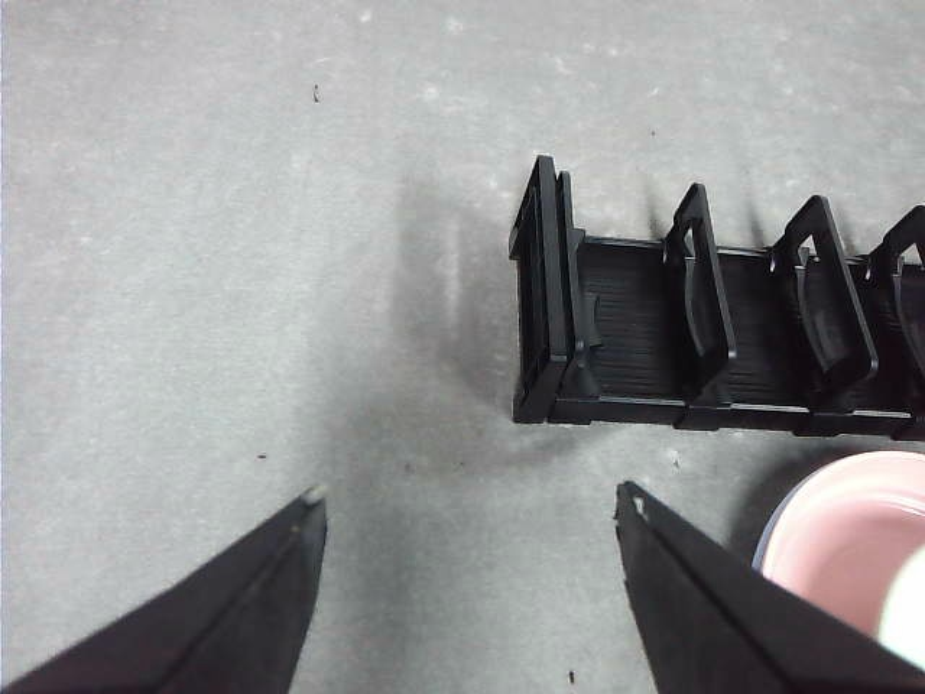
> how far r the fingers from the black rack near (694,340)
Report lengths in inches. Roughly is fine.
Right now, the black rack near (694,340) is 10 inches from the gripper tips.
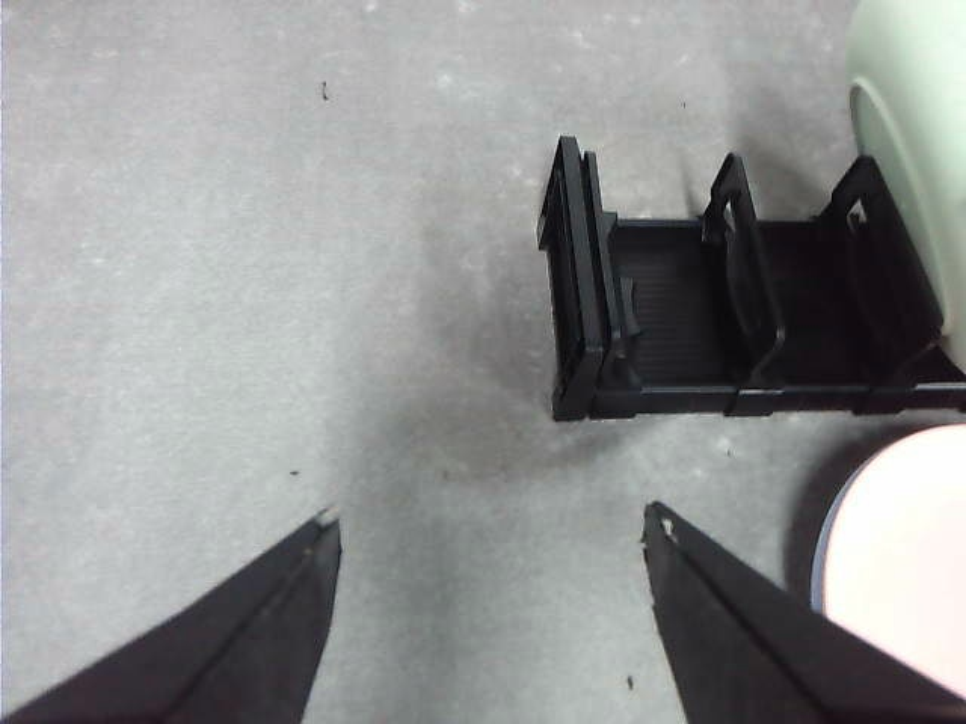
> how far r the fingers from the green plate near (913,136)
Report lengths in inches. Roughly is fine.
Right now, the green plate near (913,136) is 10 inches from the gripper tips.
